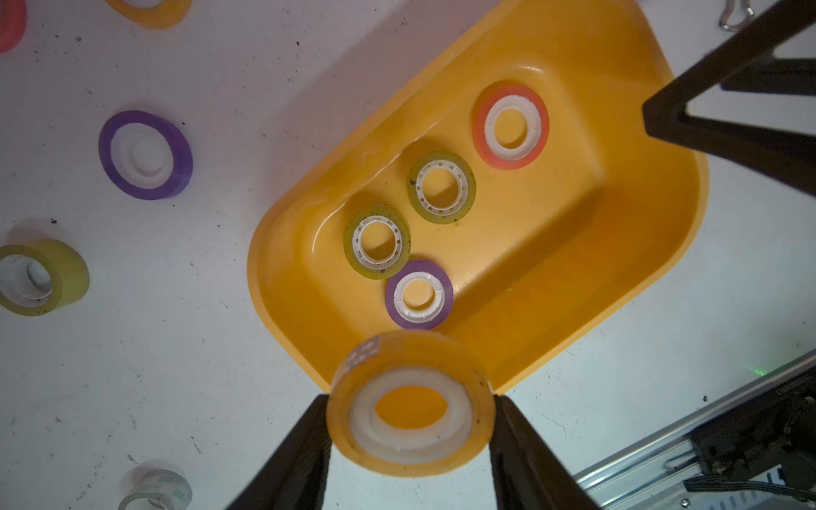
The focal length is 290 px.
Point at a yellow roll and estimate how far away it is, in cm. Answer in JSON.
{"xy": [409, 360], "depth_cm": 8.1}
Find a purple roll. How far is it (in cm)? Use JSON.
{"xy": [145, 154], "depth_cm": 19.5}
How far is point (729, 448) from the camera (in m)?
0.272
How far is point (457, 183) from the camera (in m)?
0.205
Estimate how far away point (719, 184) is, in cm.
22.5
